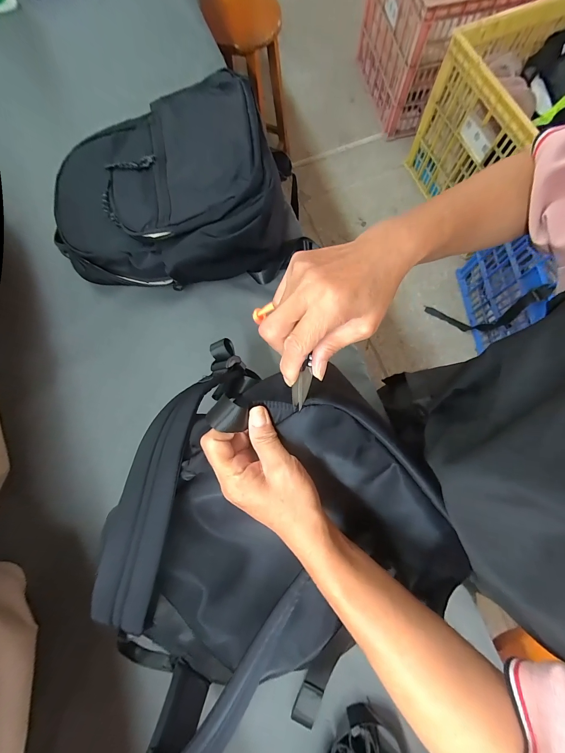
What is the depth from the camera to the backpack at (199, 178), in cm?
47.1
